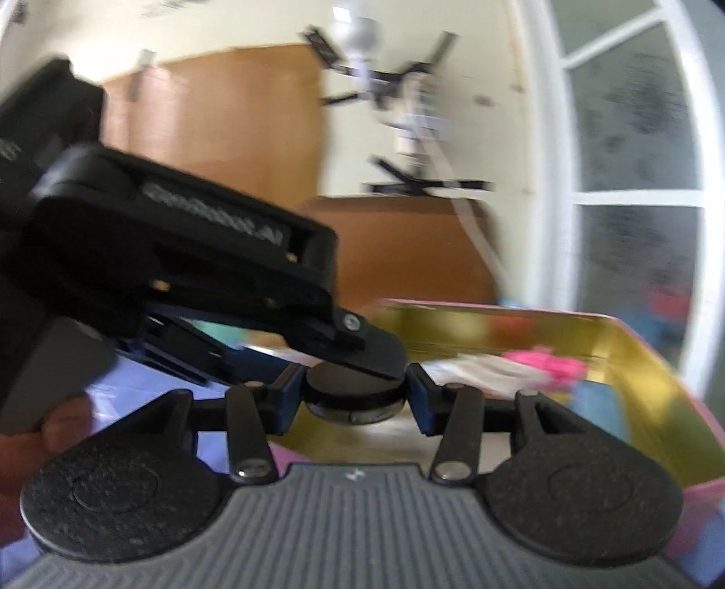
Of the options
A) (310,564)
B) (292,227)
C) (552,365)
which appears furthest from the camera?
(552,365)

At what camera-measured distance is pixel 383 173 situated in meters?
0.574

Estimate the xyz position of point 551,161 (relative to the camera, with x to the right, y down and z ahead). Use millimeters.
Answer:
(385, -249, 538)

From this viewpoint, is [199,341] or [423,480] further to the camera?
[199,341]

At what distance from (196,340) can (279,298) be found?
8.3 cm

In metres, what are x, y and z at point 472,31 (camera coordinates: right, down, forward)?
(0.255, -0.550, 0.525)

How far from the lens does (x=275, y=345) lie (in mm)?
330

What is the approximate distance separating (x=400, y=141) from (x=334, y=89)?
0.525 feet

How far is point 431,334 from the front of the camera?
42.4 cm

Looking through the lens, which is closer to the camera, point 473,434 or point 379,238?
point 473,434

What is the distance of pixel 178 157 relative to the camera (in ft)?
1.778

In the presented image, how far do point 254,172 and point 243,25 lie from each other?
1.101 feet

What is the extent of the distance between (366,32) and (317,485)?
1.879 feet

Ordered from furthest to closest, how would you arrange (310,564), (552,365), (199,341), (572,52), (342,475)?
(572,52) → (552,365) → (199,341) → (342,475) → (310,564)

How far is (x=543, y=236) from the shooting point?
0.573m

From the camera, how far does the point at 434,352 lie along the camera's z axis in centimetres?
41.6

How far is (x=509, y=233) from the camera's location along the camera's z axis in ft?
1.982

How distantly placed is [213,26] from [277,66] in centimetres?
19.6

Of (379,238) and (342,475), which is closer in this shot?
(342,475)

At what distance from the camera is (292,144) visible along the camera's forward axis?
54.9 centimetres

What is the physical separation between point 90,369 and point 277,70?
2.052 ft

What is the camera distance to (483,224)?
0.571 metres

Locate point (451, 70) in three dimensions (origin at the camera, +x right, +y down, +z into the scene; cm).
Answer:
(19.5, -43.3, 54.2)
